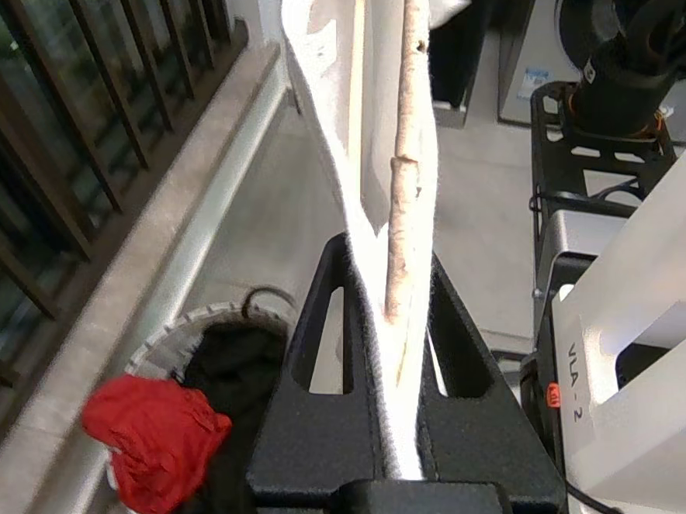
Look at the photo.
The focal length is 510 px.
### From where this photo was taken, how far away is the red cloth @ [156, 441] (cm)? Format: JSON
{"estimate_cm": 67.7}

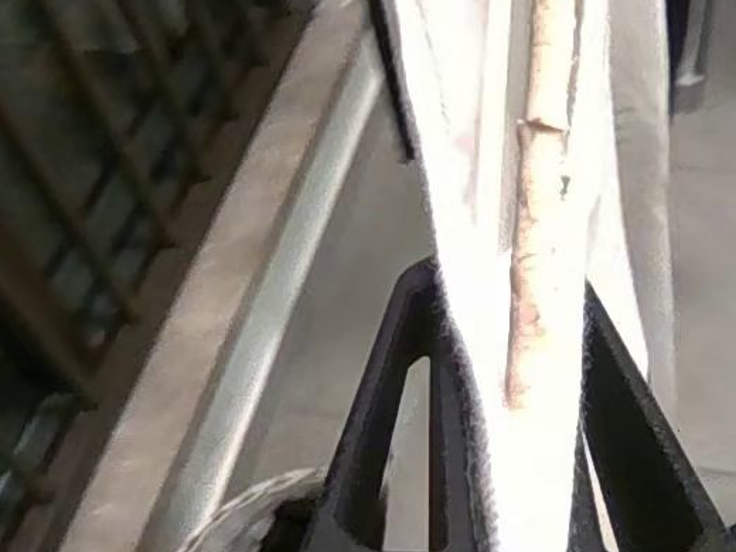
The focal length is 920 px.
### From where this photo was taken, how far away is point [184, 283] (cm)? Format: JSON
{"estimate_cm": 126.4}

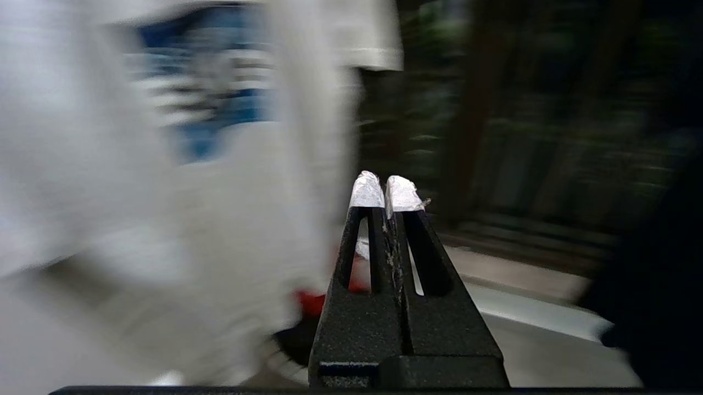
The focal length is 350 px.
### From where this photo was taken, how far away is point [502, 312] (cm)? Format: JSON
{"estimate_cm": 111.8}

